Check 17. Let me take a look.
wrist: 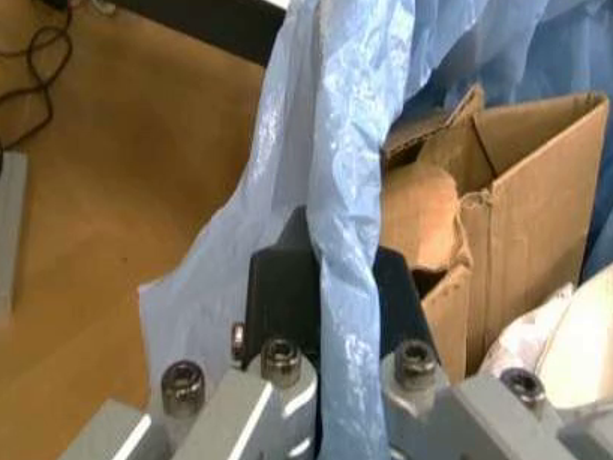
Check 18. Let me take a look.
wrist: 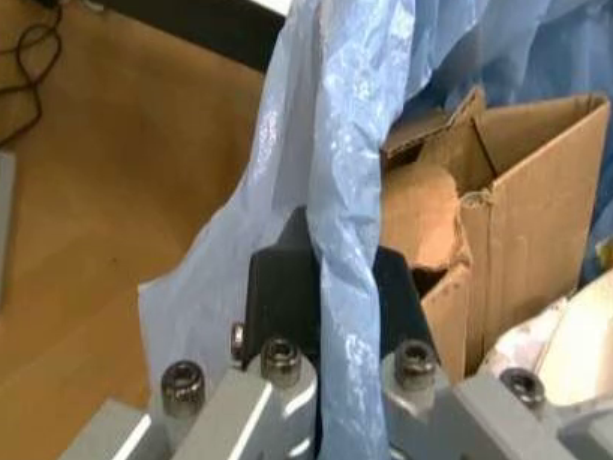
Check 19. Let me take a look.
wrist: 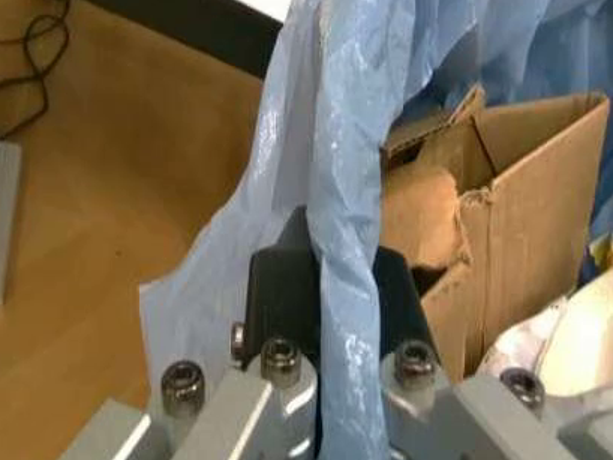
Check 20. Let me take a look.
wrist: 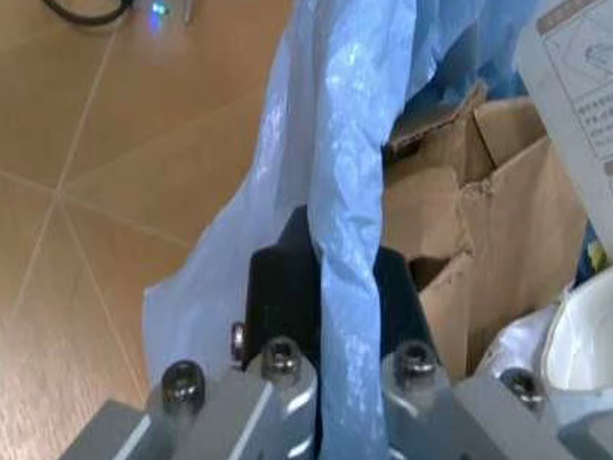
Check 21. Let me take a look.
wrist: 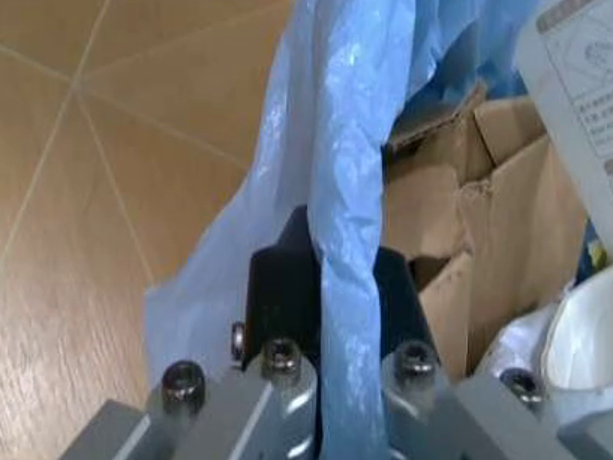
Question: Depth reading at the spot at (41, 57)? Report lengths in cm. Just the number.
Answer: 39.7

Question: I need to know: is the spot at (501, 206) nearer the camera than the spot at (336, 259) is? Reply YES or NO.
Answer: NO

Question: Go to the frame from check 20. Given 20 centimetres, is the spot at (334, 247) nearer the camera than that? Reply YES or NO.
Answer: YES

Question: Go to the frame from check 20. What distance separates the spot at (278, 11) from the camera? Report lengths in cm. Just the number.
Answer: 65.7

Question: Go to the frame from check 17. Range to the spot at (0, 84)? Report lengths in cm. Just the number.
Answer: 106.6

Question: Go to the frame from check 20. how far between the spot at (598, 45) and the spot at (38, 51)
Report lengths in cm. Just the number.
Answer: 54.5

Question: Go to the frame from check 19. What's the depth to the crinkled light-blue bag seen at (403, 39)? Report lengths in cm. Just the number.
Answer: 10.5

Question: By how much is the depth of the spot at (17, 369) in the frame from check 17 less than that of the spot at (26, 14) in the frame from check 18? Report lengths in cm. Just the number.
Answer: 35.1

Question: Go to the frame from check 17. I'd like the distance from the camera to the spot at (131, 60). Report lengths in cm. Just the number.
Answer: 128.1

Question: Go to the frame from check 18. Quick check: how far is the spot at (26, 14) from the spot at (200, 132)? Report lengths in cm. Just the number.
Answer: 48.7

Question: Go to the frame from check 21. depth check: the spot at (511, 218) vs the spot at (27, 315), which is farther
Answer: spot at (27, 315)

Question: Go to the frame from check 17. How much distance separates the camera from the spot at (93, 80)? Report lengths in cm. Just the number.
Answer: 119.2

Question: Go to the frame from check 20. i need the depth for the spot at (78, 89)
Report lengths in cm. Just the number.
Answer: 51.6

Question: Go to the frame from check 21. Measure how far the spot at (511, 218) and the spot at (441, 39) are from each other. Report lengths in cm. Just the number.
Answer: 4.9

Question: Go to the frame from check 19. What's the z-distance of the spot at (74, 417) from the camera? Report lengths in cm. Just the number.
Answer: 83.7

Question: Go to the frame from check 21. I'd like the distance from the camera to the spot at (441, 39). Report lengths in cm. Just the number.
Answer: 12.6

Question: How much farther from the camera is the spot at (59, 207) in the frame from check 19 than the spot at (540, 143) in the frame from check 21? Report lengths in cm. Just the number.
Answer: 83.7

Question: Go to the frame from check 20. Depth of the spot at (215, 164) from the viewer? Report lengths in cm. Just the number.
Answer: 54.8

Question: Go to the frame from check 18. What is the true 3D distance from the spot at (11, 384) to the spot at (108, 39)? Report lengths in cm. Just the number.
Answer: 74.8

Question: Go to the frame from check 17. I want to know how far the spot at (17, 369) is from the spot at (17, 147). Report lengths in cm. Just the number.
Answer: 38.8

